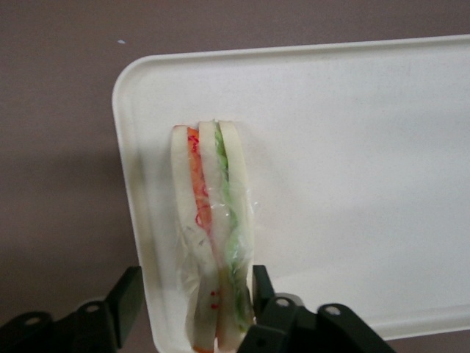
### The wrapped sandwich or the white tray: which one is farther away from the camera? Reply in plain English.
In this photo, of the wrapped sandwich and the white tray, the more distant one is the white tray.

